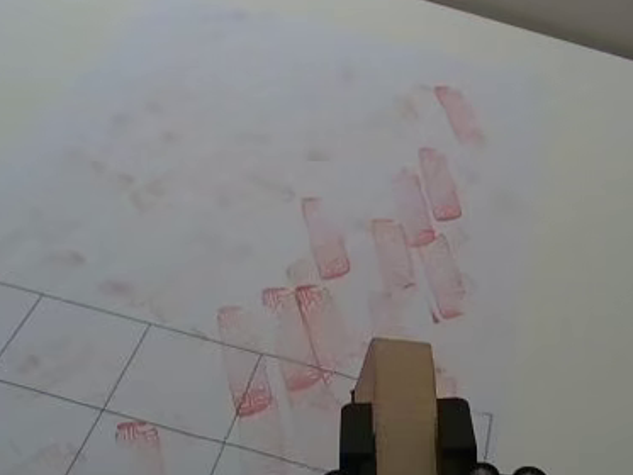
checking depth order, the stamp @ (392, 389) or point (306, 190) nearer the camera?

The stamp @ (392, 389)

